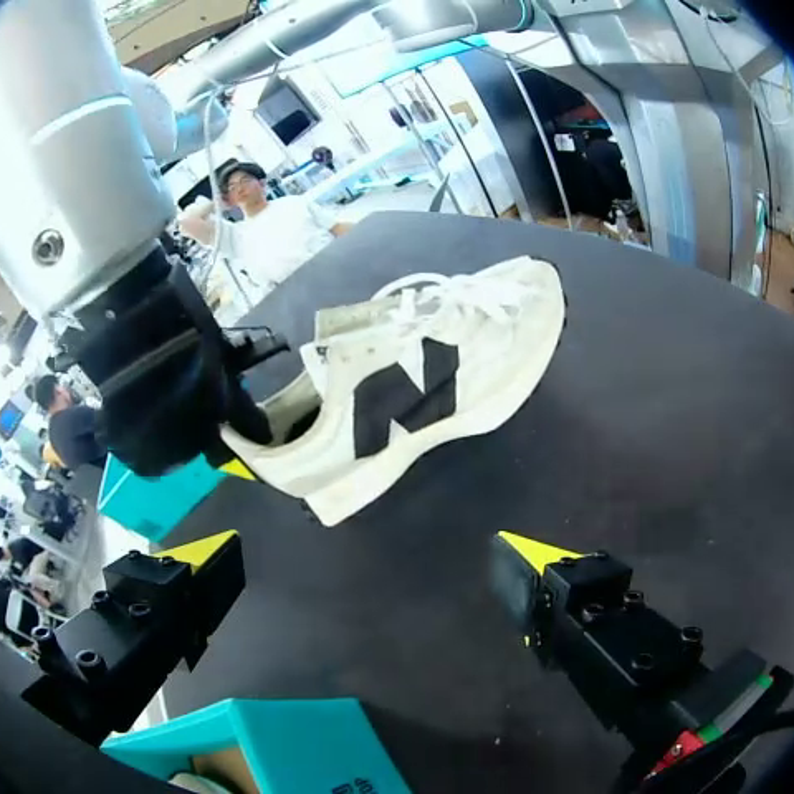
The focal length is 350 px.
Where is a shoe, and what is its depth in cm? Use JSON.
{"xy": [417, 368], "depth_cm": 22.7}
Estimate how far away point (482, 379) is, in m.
0.230
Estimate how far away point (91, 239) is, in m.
0.094
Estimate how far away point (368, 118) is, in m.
3.472
